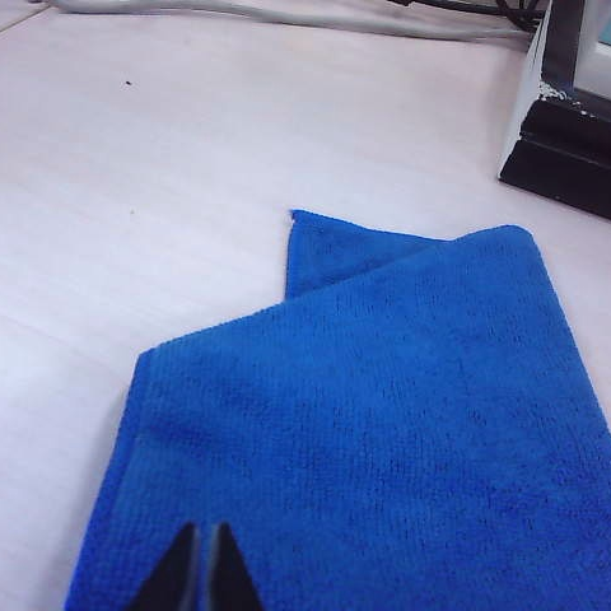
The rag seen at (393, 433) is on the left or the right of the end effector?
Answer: I'm going with right.
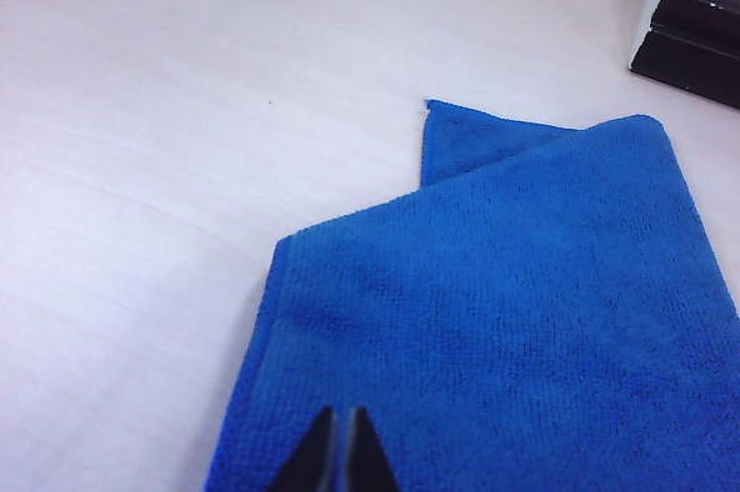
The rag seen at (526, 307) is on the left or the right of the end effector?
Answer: I'm going with right.
